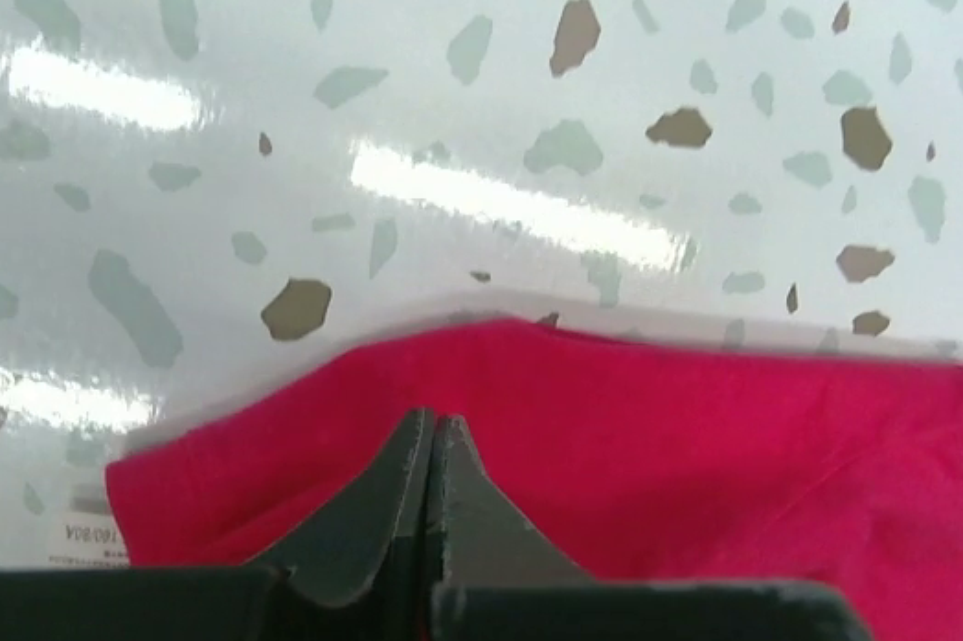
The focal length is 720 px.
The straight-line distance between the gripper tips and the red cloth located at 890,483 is 6.0 inches.
